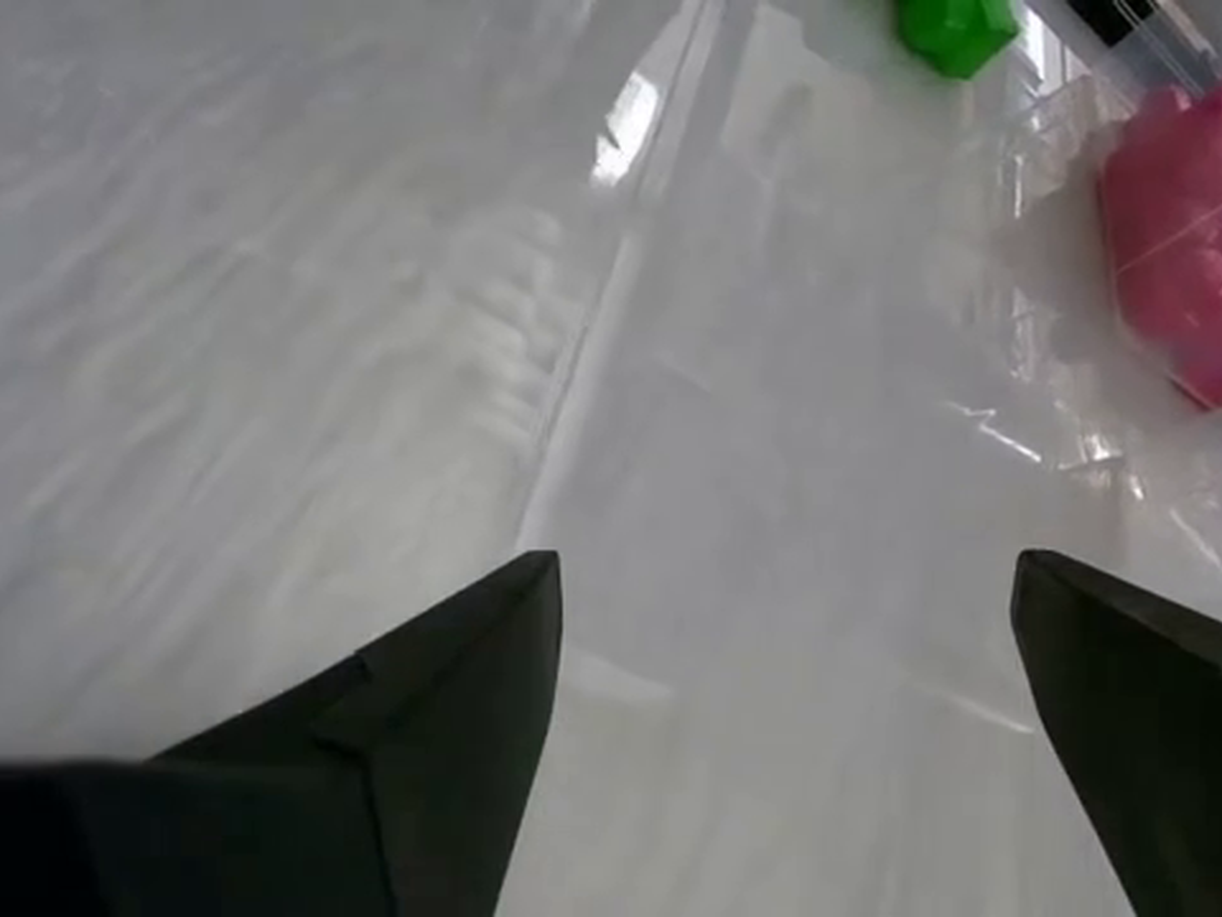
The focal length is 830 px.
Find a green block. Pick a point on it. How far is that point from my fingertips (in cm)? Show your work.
Where the fingertips would meet: at (784, 601), depth ~ 10.9 cm
Green block: at (955, 39), depth ~ 35.5 cm
Forward = object depth - fingertip depth = 35.5 - 10.9 = 24.6 cm
Right of the fingertips ~ 9.9 cm
Down from the fingertips ~ -20.1 cm
Total distance = sqrt(forward**2 + right**2 + down**2) = sqrt(24.6**2 + 9.9**2 + (-20.1)**2) = 33.3 cm
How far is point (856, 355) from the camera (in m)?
0.27
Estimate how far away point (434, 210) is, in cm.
19.9
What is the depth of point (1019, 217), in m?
0.37
